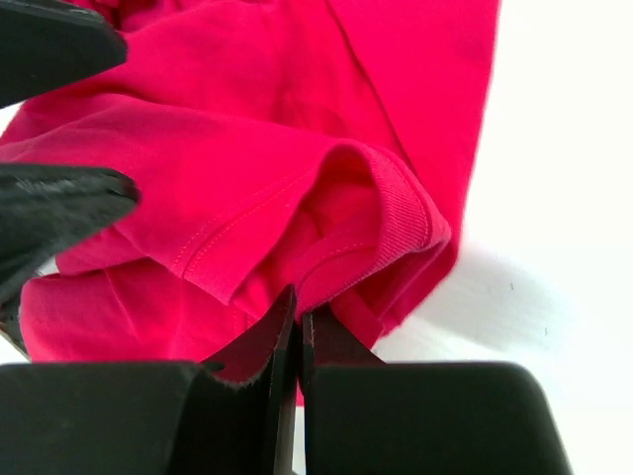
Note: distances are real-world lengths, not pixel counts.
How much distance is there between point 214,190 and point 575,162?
0.436 ft

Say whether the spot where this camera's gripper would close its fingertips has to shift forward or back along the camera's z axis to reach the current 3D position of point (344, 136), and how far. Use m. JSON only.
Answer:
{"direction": "forward", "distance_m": 0.029}

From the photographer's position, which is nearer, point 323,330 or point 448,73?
point 323,330

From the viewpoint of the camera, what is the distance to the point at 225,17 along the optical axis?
184mm

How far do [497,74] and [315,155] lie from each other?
0.253 feet

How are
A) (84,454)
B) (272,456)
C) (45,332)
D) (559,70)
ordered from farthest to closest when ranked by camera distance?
(45,332) > (559,70) > (272,456) > (84,454)

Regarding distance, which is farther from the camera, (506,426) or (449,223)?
(449,223)

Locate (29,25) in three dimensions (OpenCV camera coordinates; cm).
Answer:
(-7.1, -5.3, 9.5)

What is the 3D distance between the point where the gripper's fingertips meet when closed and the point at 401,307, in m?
0.05

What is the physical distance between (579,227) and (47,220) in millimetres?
164

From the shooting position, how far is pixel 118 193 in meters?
0.09

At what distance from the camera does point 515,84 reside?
0.477 feet

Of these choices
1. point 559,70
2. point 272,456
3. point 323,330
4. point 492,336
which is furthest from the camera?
point 492,336

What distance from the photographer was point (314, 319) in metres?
0.10

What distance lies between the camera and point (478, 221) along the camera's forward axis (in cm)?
15.9

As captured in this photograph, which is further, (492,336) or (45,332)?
(45,332)

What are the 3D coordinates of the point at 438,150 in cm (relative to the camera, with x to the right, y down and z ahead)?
(4.9, -3.6, 15.8)

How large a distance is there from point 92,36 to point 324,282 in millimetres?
91

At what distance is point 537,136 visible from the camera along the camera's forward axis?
144mm

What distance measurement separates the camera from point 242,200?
148 mm

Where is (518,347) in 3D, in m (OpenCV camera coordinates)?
(0.081, 0.043, 0.157)

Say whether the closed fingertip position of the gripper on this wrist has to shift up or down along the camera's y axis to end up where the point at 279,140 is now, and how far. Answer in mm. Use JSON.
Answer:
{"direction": "up", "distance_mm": 58}

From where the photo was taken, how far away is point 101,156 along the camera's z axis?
15.3 cm

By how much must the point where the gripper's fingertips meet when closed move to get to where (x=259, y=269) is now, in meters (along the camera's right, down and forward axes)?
(-0.018, -0.008, 0.005)

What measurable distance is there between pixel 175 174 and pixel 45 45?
0.06m

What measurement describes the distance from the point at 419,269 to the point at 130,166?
117 millimetres

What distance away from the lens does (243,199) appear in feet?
0.48
